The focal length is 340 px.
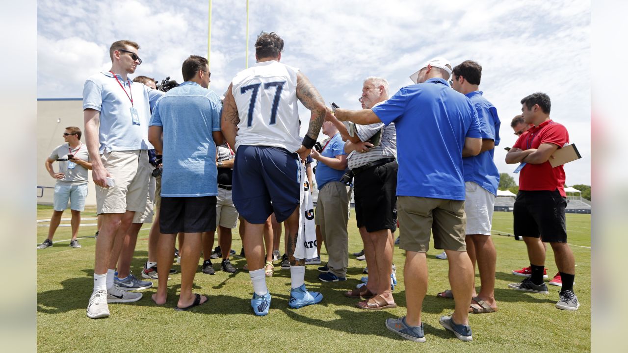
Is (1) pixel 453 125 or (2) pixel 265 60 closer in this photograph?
(1) pixel 453 125

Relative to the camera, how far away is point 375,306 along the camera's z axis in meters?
3.16

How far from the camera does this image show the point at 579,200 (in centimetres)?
5388

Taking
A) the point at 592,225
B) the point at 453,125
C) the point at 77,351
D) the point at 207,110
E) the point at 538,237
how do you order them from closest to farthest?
the point at 592,225
the point at 77,351
the point at 453,125
the point at 207,110
the point at 538,237

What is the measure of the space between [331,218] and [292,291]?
1.54 metres

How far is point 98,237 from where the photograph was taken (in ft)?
9.90

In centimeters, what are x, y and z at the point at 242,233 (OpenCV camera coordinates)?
(-106, 84, 504)

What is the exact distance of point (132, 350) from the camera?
83.8 inches

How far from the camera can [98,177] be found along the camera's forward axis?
292 cm

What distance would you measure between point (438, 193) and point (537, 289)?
262 cm

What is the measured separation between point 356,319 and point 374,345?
536 millimetres

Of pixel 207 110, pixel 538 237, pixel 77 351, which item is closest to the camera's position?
pixel 77 351

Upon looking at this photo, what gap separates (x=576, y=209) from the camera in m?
42.3

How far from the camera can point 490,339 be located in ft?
8.23

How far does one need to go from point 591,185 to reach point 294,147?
99.6 inches

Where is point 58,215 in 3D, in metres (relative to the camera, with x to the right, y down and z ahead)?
(-4.97, 0.77, 6.64)

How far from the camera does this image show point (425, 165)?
261 cm

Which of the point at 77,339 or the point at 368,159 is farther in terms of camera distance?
the point at 368,159

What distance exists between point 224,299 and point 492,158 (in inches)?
120

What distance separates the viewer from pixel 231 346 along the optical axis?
2.21m

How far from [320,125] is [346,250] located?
1975 mm

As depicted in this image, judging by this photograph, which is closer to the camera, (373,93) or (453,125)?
(453,125)

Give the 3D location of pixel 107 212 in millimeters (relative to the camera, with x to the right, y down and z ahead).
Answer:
(-1844, 318, 3051)
